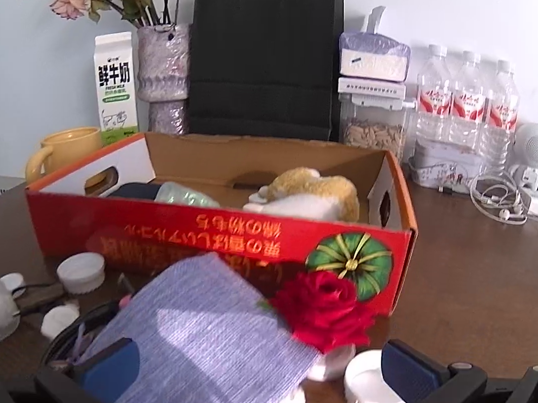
If a photographer sorted just the yellow-white plush toy and the red fabric flower at (325, 308) into near and far layers, would the red fabric flower at (325, 308) go in the background or the foreground? the foreground
A time-of-flight sensor at the camera times light round trips. Which gives the shorter round trip: the red fabric flower at (325, 308) or the yellow-white plush toy? the red fabric flower
Pushing the red cardboard box at (171, 234) from its right side in the image, would it travel toward the edge or the middle of the photo? the edge
